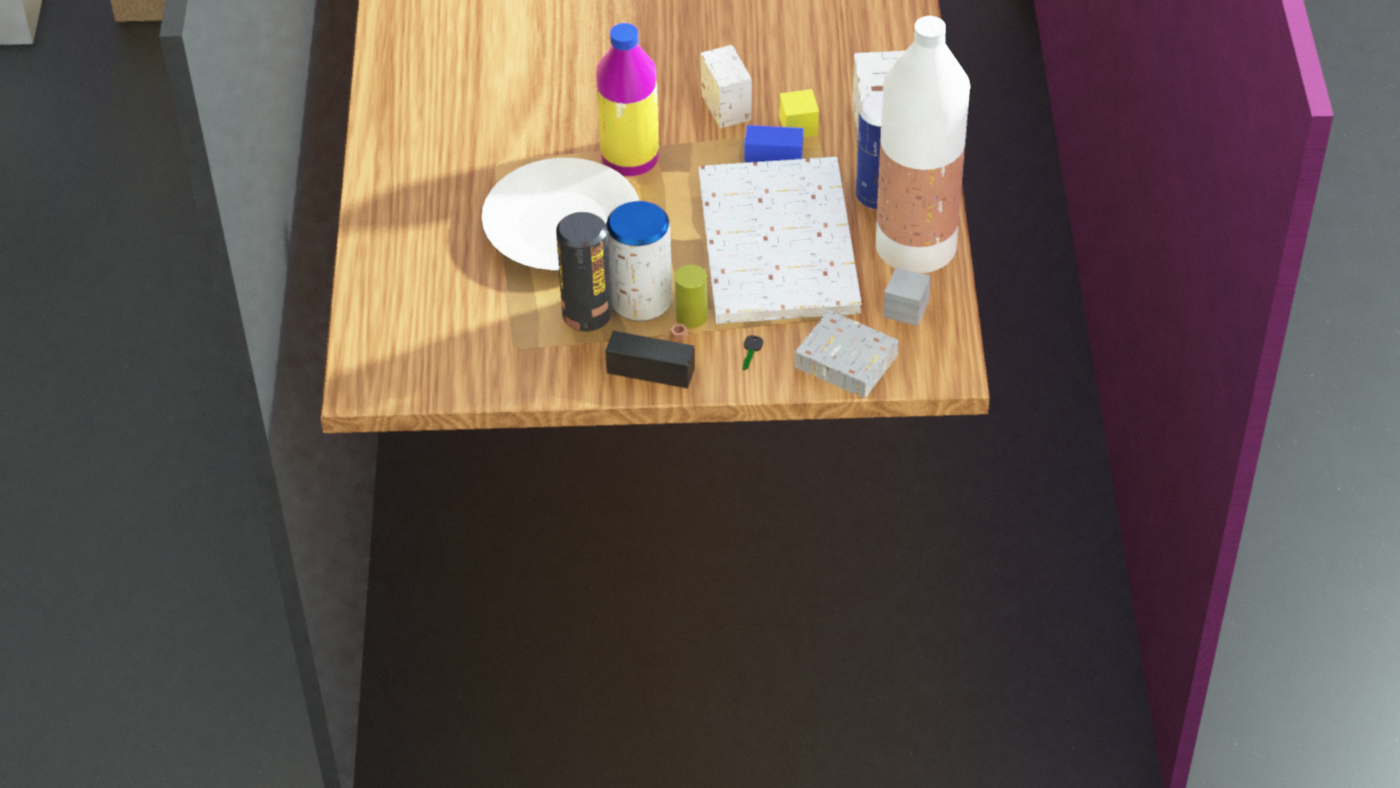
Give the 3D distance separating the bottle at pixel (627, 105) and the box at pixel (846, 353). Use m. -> 0.38 metres
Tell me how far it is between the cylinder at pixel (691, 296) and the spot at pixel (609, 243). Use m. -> 0.10 metres
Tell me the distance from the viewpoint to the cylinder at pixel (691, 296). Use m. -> 2.80 metres
